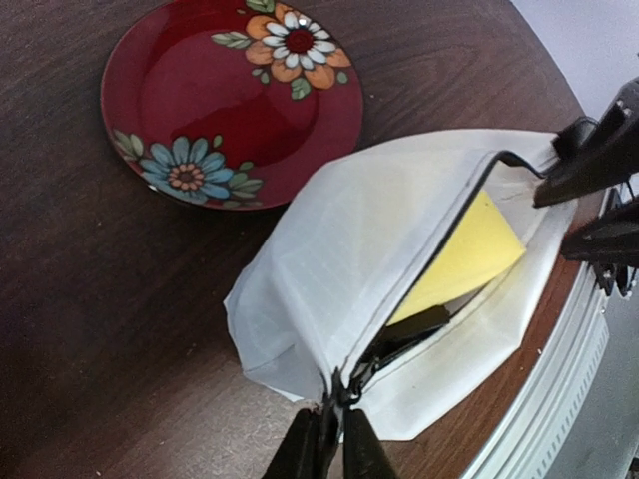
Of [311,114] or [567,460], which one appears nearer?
[311,114]

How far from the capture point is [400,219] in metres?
0.113

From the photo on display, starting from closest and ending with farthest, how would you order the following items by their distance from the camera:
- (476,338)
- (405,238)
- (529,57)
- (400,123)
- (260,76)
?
(405,238), (476,338), (260,76), (400,123), (529,57)

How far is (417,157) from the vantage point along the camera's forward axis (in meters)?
0.122

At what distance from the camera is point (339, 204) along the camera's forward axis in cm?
11.6

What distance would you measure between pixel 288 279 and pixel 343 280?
0.018 metres

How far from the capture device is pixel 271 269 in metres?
0.107

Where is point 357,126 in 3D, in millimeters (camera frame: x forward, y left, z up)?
(194, -18, 75)

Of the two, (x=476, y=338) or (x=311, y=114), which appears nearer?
(x=476, y=338)

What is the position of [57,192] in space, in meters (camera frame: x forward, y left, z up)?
(0.137, 0.145, 0.031)

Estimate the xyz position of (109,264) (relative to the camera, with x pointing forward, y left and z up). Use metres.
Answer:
(0.146, 0.111, -0.008)

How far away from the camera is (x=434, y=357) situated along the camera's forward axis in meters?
0.129

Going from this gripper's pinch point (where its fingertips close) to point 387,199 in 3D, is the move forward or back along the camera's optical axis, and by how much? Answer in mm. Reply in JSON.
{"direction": "forward", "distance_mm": 23}

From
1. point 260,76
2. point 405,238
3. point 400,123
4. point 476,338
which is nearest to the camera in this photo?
point 405,238

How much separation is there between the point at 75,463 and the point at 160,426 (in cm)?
5.8

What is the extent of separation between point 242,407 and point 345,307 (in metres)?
0.101

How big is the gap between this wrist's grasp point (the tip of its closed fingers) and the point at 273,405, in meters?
0.088

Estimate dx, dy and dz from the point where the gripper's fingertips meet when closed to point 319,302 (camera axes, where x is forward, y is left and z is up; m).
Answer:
(0.010, 0.004, 0.037)

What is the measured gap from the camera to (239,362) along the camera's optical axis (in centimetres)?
16.5

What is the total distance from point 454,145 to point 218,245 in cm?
12.5

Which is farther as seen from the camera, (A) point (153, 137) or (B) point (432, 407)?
(A) point (153, 137)

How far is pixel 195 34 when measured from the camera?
0.560 feet

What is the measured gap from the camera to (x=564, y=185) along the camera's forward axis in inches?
4.76

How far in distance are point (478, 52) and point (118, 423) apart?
44.6 cm

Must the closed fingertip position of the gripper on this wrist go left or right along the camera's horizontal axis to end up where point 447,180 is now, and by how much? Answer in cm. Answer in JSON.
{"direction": "right", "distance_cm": 4.2}

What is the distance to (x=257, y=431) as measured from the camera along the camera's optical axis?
16.2 centimetres

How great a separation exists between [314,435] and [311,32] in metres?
0.230
